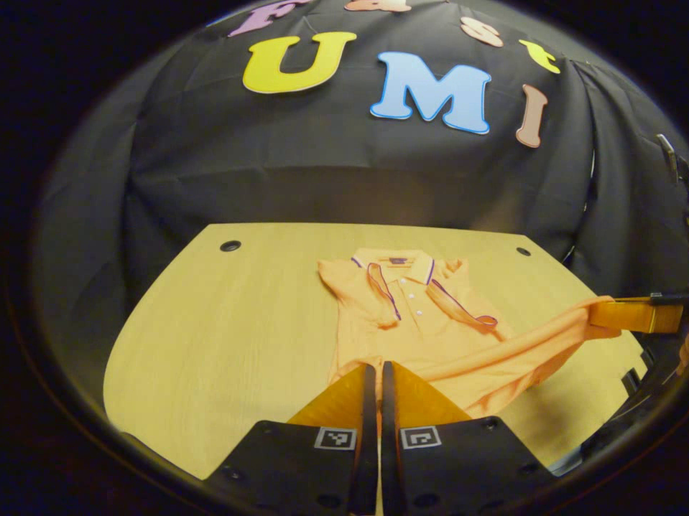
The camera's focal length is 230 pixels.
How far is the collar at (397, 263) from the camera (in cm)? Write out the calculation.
Physical size ≈ 18.1 cm
Edge pixels: (352, 258), (433, 268)
Size in pixels = √((433 − 352)² + (268 − 258)²) = 82 px
Depth = focal length × physical size ÷ size in pixels = 230 × 18.1 ÷ 82 = 50.8 cm
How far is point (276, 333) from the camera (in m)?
0.312
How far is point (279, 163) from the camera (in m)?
0.557
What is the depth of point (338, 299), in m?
0.395
